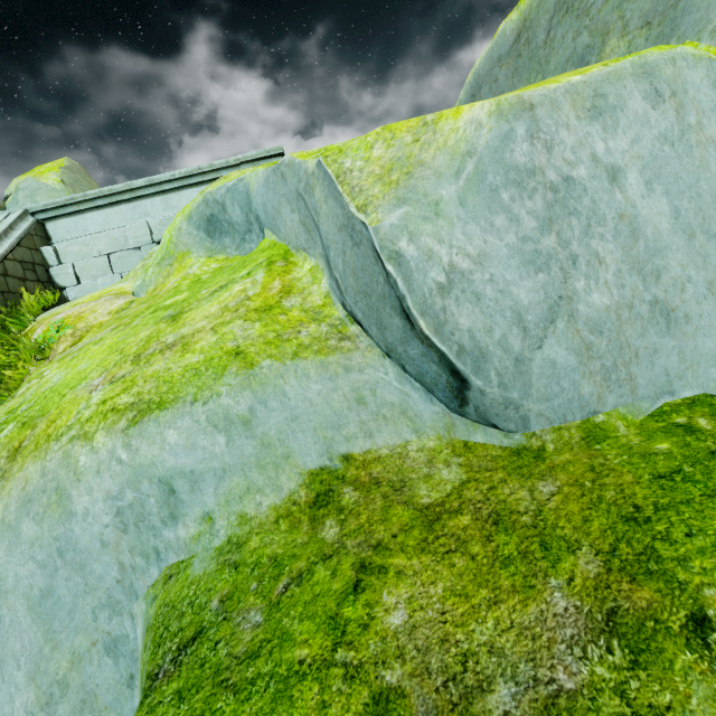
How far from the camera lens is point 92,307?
488 cm

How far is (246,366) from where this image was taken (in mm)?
2047

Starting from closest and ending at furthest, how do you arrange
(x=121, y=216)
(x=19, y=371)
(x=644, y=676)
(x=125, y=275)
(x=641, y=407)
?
(x=644, y=676)
(x=641, y=407)
(x=19, y=371)
(x=125, y=275)
(x=121, y=216)

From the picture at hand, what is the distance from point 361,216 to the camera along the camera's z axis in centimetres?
188

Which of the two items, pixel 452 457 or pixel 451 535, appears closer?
pixel 451 535

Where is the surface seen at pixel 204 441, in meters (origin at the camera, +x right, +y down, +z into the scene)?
(-0.79, 0.43, 1.84)

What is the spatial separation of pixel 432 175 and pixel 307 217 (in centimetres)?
127

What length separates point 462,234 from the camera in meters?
1.76

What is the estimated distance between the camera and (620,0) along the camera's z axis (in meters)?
2.55

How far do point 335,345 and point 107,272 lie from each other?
7.24 metres

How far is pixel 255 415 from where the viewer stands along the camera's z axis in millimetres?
1901

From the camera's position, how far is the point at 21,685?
5.81 feet

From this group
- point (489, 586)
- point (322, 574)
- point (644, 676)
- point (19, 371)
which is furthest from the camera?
point (19, 371)

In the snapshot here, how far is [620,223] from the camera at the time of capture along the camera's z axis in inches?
68.4

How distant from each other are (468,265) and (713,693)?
5.29 ft

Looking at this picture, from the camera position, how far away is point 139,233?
712 cm

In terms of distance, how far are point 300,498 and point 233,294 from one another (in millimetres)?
1717

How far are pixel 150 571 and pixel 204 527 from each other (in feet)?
1.16

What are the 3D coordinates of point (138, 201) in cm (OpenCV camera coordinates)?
(-460, -327, 749)

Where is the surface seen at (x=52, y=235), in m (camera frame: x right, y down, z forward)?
(-6.39, -2.56, 7.48)

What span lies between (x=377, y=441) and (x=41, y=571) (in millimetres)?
1840

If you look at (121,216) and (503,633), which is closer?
(503,633)
